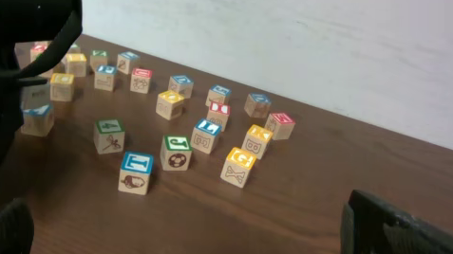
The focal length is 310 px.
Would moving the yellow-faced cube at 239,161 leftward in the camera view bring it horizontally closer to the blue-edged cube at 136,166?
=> Yes
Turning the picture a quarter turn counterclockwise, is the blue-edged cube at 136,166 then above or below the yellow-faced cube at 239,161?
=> Below
